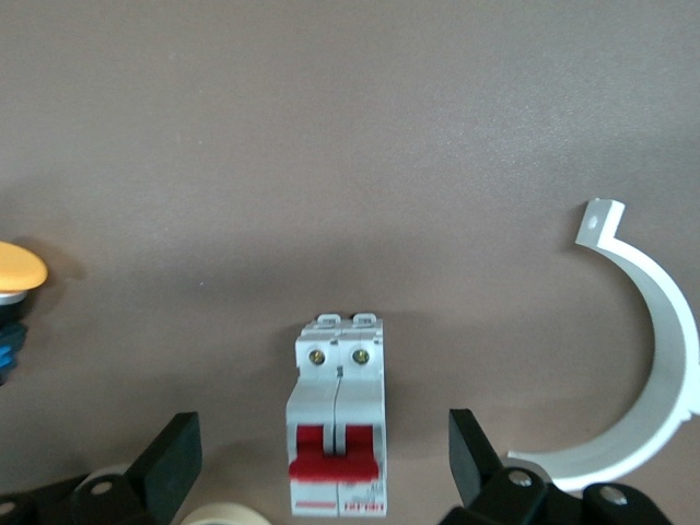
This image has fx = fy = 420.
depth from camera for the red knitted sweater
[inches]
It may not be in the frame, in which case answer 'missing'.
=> missing
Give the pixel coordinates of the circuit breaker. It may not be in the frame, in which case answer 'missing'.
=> column 338, row 417
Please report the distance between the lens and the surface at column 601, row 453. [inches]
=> Approximately 7.9 inches.
